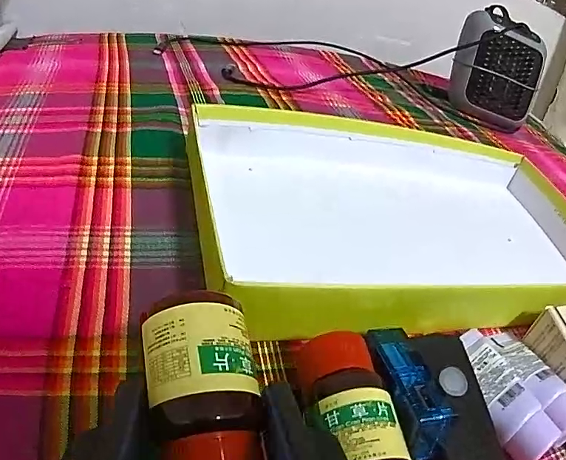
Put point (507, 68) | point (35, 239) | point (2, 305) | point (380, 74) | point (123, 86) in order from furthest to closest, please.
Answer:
point (380, 74) > point (507, 68) > point (123, 86) > point (35, 239) > point (2, 305)

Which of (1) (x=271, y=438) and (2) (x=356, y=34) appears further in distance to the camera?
(2) (x=356, y=34)

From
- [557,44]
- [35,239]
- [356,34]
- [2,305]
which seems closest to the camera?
[2,305]

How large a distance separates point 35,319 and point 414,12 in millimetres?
782

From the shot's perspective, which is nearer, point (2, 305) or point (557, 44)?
point (2, 305)

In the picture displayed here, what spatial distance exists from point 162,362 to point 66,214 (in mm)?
142

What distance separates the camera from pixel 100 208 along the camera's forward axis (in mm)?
226

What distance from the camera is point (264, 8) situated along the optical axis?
66.2 centimetres

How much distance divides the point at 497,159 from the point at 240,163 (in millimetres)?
219

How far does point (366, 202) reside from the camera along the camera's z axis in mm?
281

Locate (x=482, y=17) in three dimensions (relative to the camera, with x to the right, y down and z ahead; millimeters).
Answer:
(246, -254, 464)

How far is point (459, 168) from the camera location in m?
0.344

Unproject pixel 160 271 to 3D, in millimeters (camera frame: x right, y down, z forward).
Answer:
(-55, 19, 200)

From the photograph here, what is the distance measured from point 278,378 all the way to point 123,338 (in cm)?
6.3

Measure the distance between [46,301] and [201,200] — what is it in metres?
0.083

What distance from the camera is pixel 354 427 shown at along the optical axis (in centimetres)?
12.7

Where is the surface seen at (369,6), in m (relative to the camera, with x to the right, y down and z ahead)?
(0.159, -0.379, 0.699)

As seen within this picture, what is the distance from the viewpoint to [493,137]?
0.487 meters

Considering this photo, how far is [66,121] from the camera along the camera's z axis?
0.960 feet

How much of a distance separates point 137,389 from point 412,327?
138 millimetres

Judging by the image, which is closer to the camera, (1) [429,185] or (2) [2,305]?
(2) [2,305]

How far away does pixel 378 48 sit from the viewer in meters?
0.749

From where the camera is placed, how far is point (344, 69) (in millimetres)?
539
